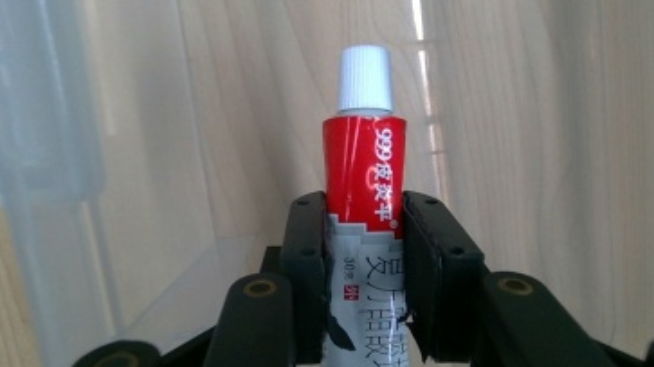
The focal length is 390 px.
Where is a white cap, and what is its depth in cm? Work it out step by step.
Position in the image: (364, 63)
Edges: (339, 78), (390, 78)
Apparent span = 390 - 339 = 51 px
True span ≈ 1.2 cm
Depth = focal length · true span / apparent span = 390 · 1.2 / 51 = 9.2 cm
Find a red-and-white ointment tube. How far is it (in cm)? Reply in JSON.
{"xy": [364, 364], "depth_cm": 8.7}
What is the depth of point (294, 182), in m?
0.161
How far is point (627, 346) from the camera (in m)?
0.186
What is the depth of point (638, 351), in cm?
18.7
